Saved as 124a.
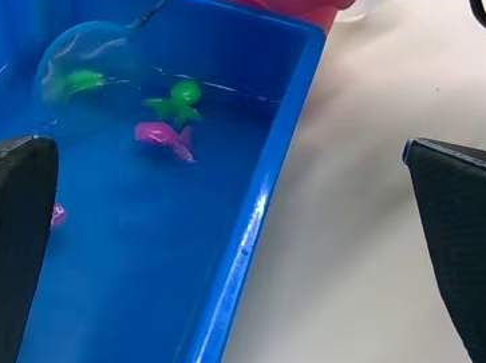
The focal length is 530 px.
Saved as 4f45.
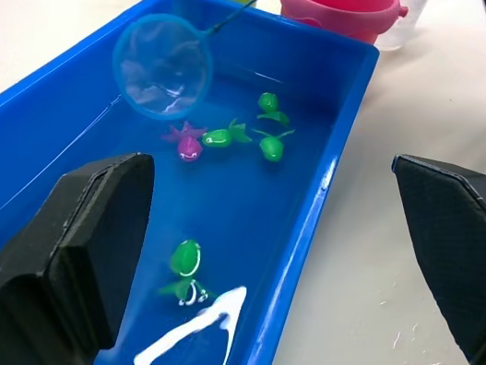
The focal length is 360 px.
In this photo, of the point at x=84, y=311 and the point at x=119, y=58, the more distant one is the point at x=119, y=58.
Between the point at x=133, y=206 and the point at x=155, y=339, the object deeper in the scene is the point at x=155, y=339.
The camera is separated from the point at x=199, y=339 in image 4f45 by 19.0 cm.
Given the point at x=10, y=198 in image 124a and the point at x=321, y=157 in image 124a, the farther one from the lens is the point at x=321, y=157 in image 124a.
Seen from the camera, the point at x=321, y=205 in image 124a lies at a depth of 29.9 cm.
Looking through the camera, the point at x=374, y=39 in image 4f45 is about 34.4 cm away.
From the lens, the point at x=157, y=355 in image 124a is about 21.6 cm away.
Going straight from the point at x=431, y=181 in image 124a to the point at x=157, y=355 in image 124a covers 15.7 cm.
